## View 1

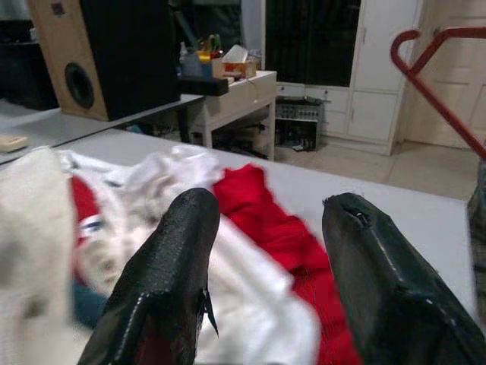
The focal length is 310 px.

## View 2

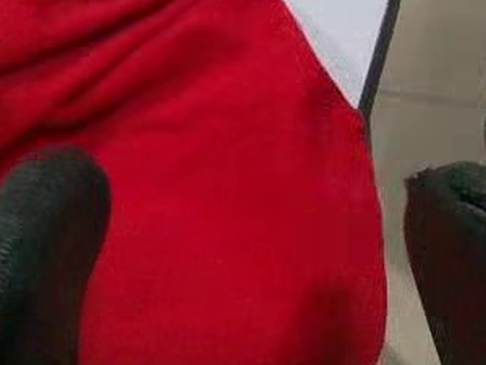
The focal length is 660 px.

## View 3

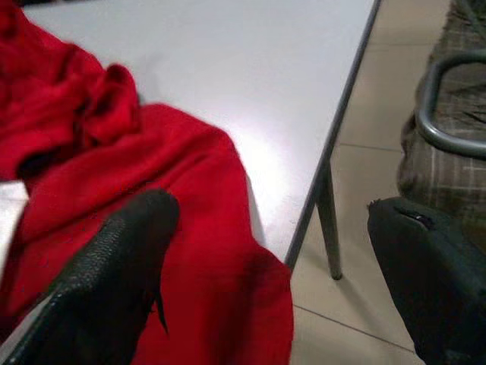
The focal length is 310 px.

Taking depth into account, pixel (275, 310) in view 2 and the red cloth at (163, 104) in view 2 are 8 cm apart.
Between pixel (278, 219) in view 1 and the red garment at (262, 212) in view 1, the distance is 4 cm.
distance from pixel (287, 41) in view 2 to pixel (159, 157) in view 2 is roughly 6 cm
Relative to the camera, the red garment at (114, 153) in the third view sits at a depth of 17 cm.
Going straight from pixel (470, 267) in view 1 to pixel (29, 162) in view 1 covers 48 cm.
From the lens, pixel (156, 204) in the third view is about 9 cm away.
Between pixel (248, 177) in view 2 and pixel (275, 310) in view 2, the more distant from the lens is pixel (248, 177) in view 2.
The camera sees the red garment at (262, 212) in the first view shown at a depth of 28 cm.
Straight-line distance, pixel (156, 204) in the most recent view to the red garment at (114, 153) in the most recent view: 10 cm.
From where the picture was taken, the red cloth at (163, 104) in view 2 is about 22 cm away.
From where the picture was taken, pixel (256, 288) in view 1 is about 20 cm away.
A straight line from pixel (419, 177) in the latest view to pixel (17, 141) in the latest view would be 51 cm long.
